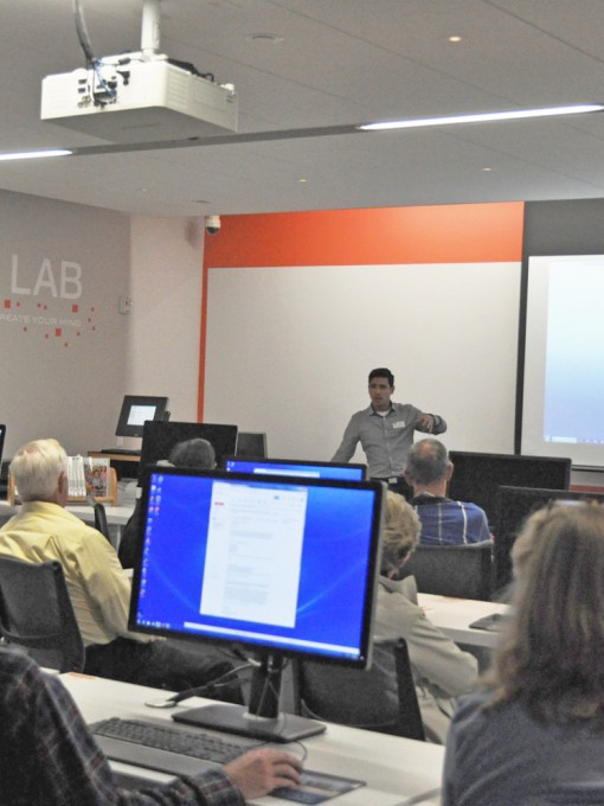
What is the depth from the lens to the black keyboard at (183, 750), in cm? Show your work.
Edges: (89, 725), (236, 758)
Actual span across the line of sight ≈ 28.6 cm
Span in pixels = √((236 − 89)² + (758 − 725)²) = 151 px
Focal length ≈ 1250 px
Depth = focal length × actual span ÷ span in pixels = 1250 × 28.6 ÷ 151 = 236.8 cm
